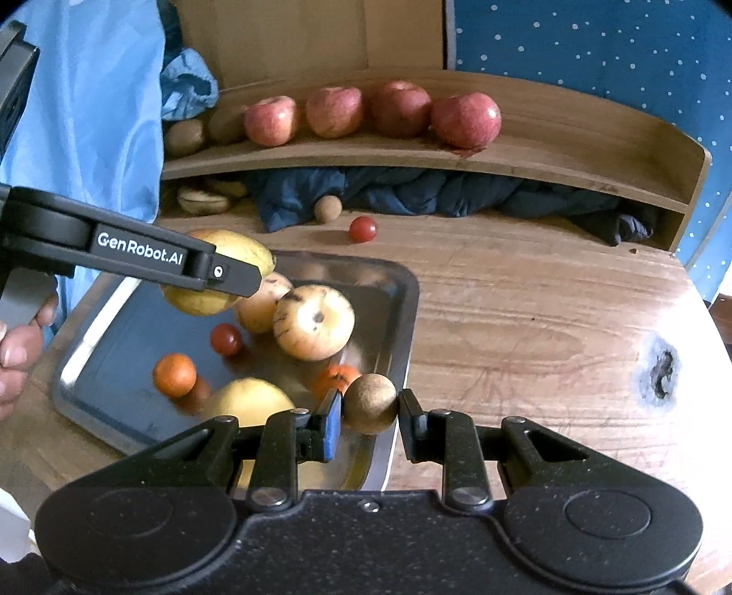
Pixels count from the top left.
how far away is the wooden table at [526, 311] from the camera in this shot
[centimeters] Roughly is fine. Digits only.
24
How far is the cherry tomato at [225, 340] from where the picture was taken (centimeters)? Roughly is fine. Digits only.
23
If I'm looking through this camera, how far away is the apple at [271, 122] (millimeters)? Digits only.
301
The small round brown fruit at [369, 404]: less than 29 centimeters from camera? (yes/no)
yes
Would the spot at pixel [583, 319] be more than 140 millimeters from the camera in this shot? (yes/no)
yes
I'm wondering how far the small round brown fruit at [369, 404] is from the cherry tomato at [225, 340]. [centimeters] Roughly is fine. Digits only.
14
